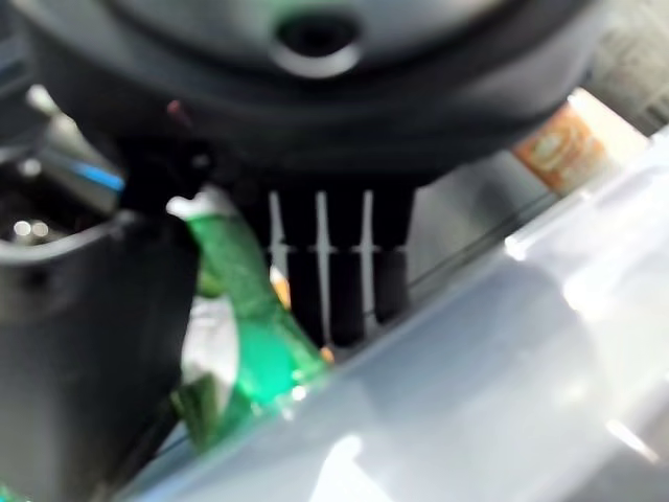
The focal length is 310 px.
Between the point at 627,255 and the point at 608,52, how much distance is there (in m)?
0.156

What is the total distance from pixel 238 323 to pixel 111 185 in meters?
0.048

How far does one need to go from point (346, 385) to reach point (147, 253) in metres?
0.068

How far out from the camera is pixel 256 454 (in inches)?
3.72

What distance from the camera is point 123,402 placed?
0.247ft

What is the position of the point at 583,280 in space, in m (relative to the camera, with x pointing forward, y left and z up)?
(0.107, -0.085, -0.007)

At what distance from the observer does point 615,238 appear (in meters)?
0.111

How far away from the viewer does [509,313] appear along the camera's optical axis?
0.105 m

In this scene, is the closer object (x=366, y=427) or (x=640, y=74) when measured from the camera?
(x=366, y=427)

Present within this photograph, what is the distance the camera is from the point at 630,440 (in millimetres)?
87

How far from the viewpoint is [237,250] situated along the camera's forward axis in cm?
9.3

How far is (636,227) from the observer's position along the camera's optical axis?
0.366 feet

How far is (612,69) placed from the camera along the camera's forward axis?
0.603 ft

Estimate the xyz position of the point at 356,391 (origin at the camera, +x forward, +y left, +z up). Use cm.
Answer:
(9.9, -0.7, -4.1)

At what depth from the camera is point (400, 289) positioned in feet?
0.411

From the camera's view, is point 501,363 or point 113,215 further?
point 501,363

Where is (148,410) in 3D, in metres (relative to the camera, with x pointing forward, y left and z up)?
(0.084, 0.049, -0.040)

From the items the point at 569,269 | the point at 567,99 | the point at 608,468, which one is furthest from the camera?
the point at 569,269

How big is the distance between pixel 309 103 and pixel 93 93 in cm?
3.5

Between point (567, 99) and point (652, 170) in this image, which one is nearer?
point (567, 99)

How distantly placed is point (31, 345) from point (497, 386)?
0.114 m

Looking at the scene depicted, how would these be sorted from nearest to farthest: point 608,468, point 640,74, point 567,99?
point 567,99
point 608,468
point 640,74

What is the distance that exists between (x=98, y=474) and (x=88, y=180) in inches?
2.93
